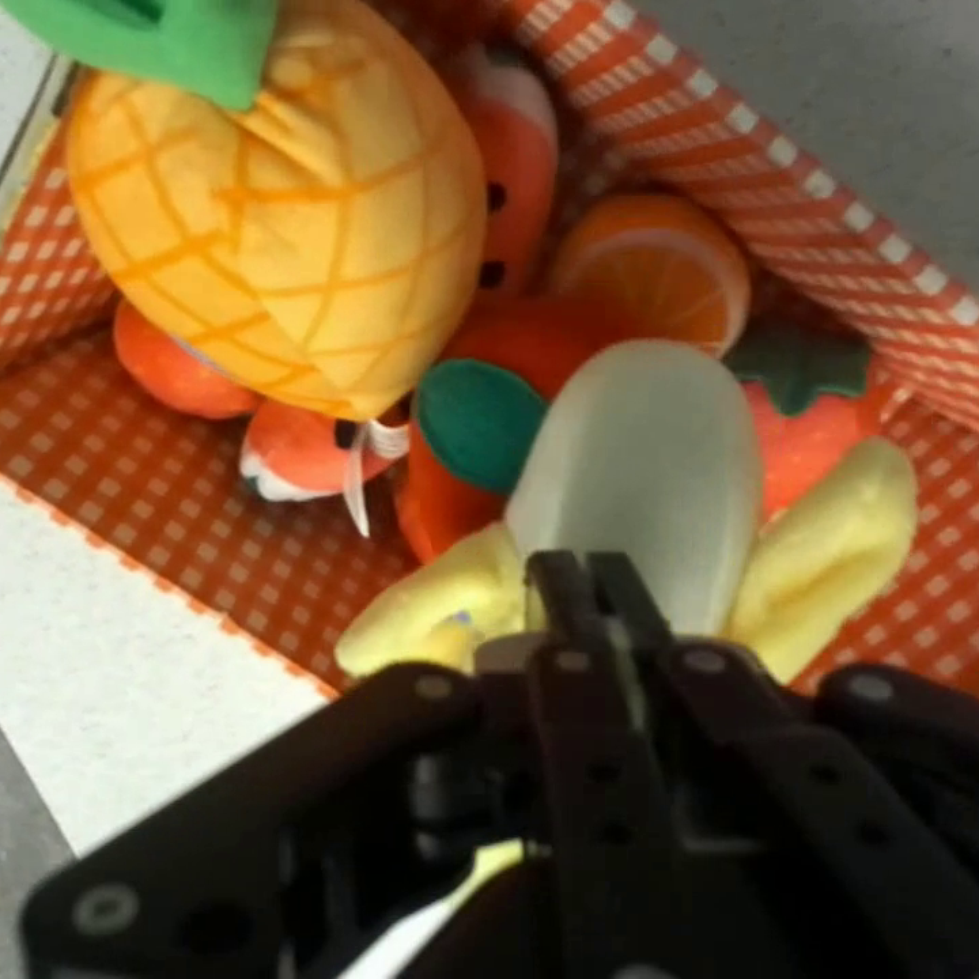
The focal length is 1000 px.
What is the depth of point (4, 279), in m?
0.224
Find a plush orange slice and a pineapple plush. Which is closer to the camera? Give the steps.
Plush orange slice: at (660, 265), depth ≈ 24.6 cm
Pineapple plush: at (279, 219), depth ≈ 18.0 cm
Compare the depths: 18.0 < 24.6
Closer to the camera: pineapple plush
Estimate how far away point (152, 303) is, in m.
0.198
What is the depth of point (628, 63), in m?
0.203
